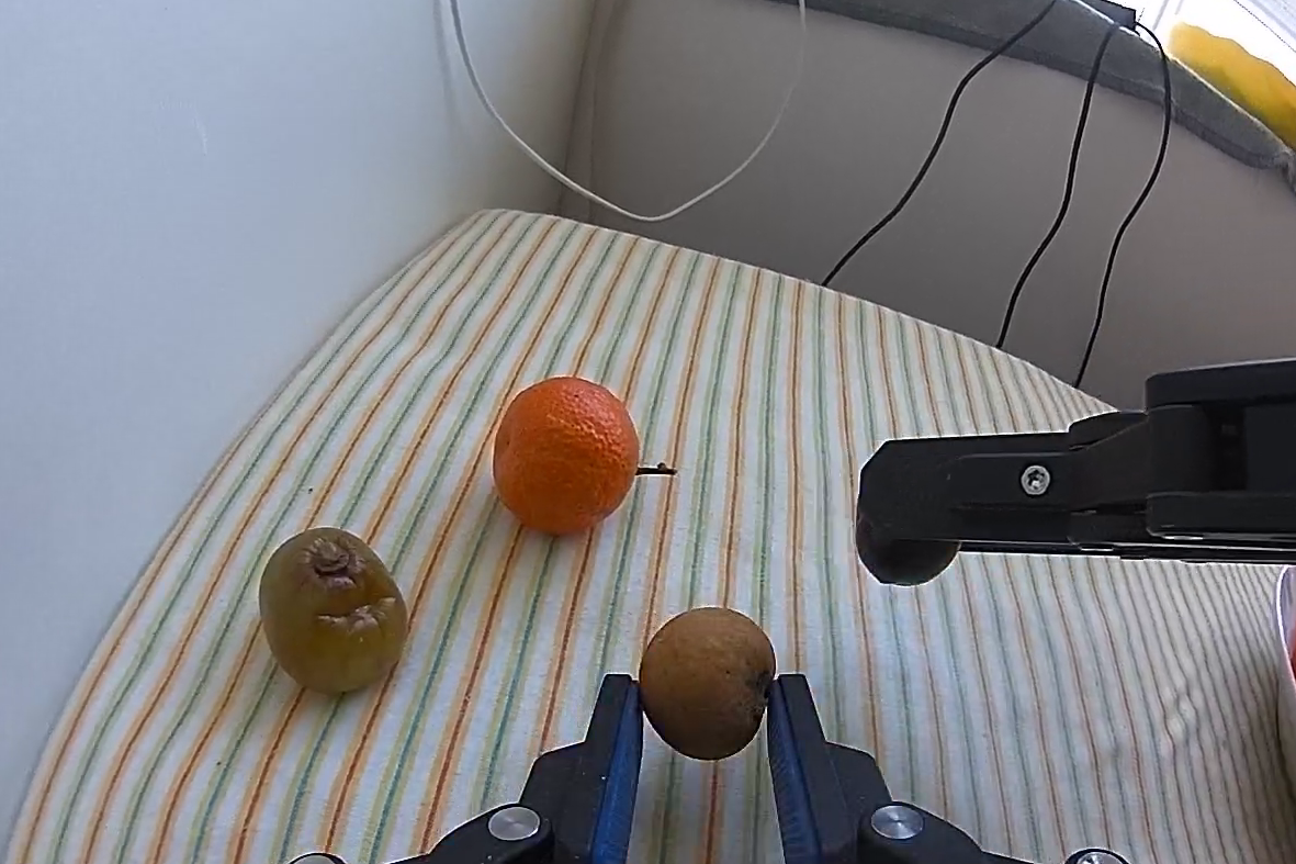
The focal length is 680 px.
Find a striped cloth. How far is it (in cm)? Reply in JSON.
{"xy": [1056, 705], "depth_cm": 17.1}
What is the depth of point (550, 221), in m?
0.275
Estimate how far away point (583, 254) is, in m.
0.261
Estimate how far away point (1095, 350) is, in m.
0.441
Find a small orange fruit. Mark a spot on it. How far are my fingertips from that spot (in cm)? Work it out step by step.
Where the fingertips would meet: at (703, 697), depth ≈ 13.1 cm
Small orange fruit: at (567, 442), depth ≈ 15.0 cm
Forward = object depth - fingertip depth = 15.0 - 13.1 = 1.9 cm
Right of the fingertips ≈ -3.1 cm
Down from the fingertips ≈ -5.2 cm
Distance = √(forward² + right² + down²) = √(1.9² + (-3.1)² + (-5.2)²) = 6.3 cm
